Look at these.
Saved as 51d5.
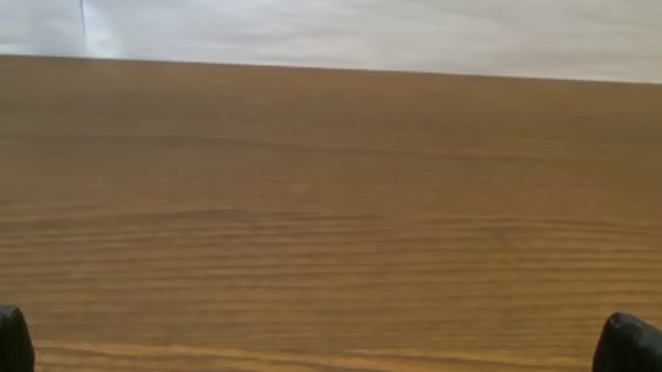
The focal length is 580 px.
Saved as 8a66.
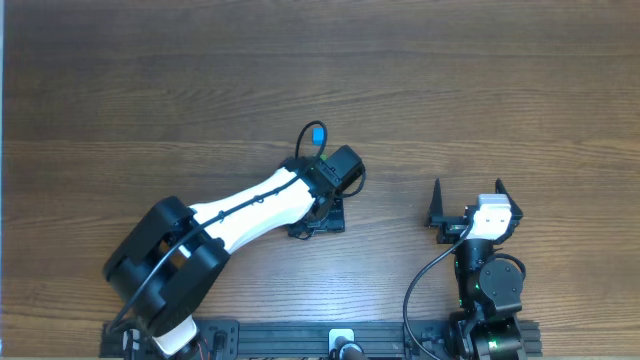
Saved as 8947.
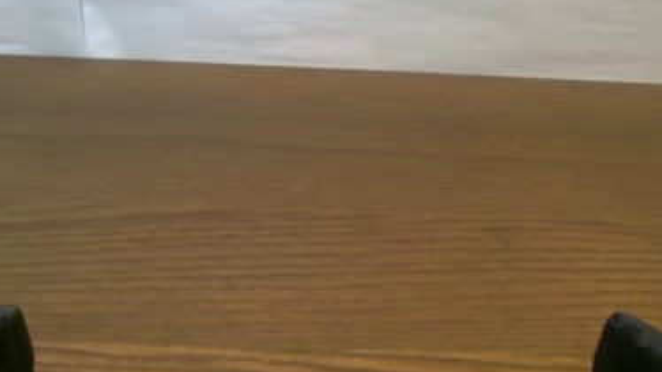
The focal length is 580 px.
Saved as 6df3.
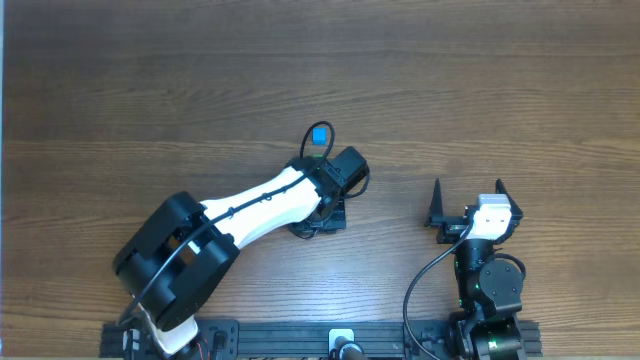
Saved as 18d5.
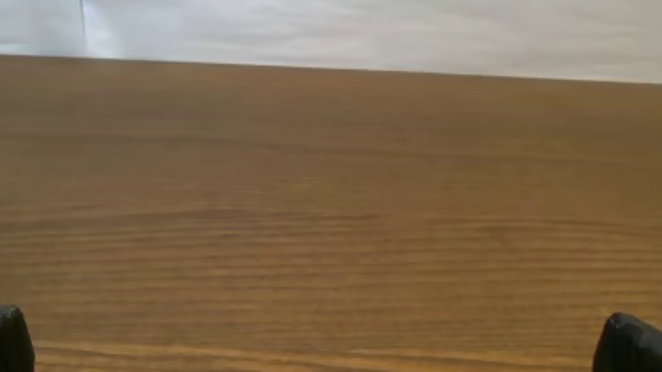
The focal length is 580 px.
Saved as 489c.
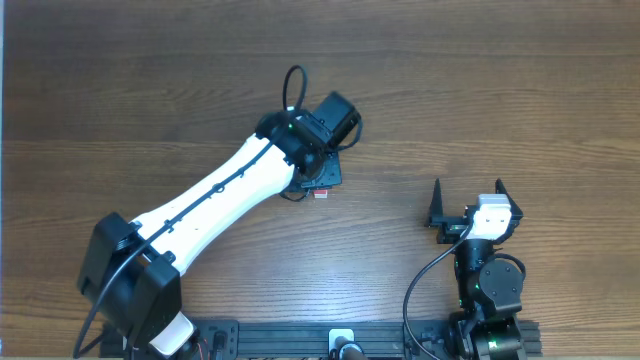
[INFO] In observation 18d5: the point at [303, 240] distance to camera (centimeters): 39.6
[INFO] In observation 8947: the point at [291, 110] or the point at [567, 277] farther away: point at [291, 110]
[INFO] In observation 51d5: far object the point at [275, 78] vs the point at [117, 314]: point at [275, 78]
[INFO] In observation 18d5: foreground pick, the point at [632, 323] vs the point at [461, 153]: point at [632, 323]
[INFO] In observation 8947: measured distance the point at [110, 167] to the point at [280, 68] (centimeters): 24.3
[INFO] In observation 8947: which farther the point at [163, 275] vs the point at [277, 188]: point at [277, 188]
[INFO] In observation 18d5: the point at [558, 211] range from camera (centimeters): 44.5
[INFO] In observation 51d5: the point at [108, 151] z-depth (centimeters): 46.9
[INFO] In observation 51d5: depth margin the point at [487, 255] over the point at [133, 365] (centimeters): 9.7
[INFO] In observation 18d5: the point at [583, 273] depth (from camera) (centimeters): 38.9
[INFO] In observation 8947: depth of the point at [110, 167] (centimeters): 45.0
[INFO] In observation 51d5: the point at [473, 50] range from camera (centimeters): 63.4
